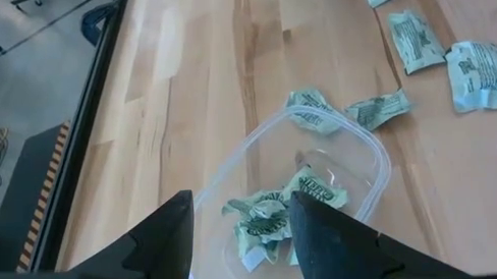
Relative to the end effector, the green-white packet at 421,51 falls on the right.
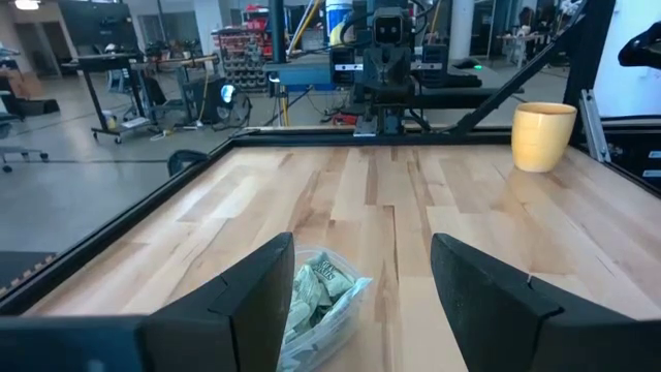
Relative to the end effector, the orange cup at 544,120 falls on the right.
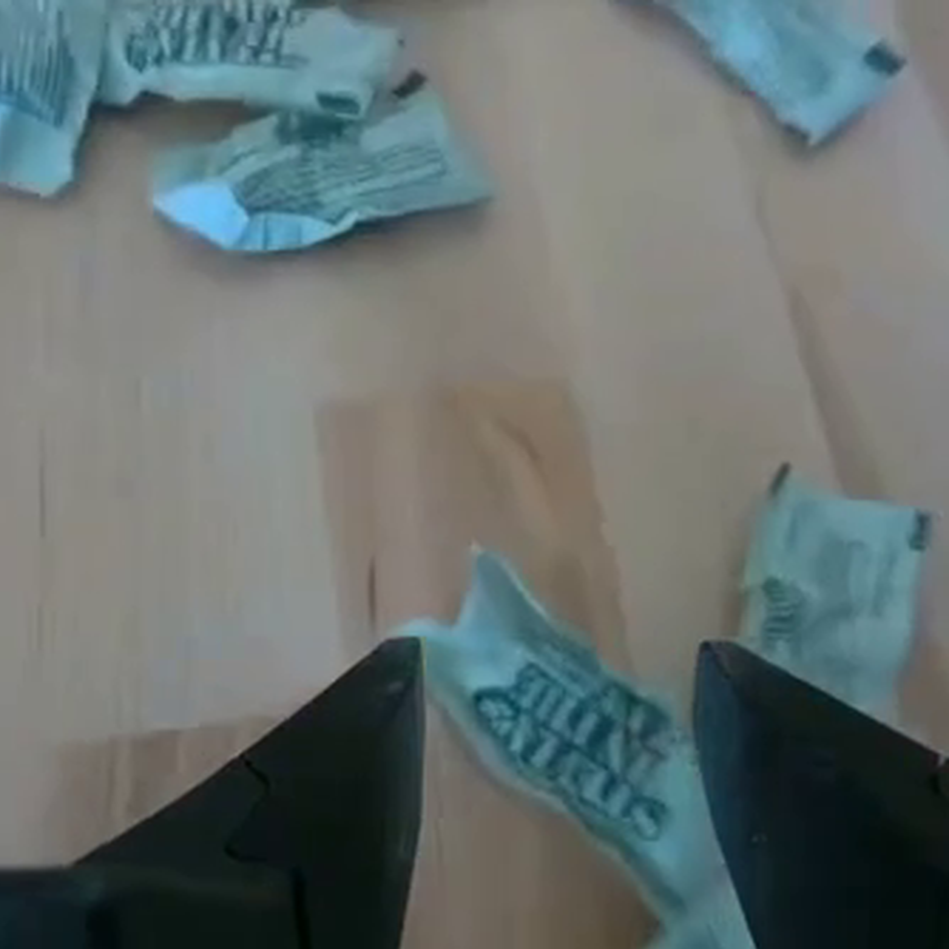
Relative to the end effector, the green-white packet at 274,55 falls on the left.
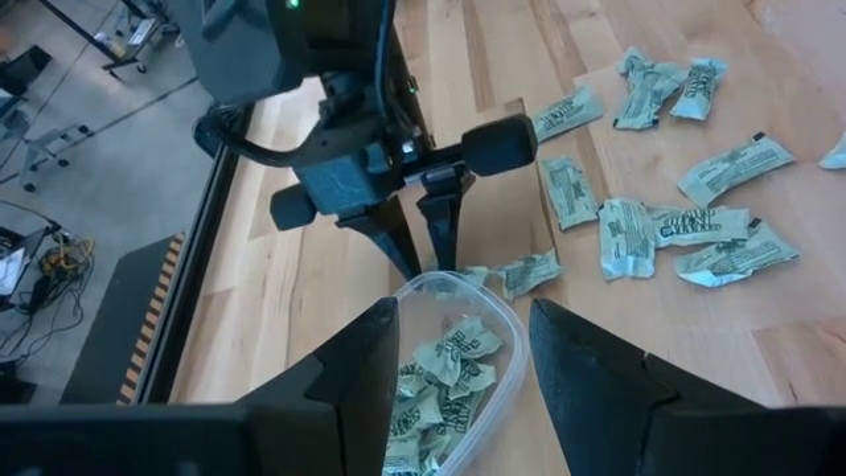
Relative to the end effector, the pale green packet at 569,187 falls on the right.
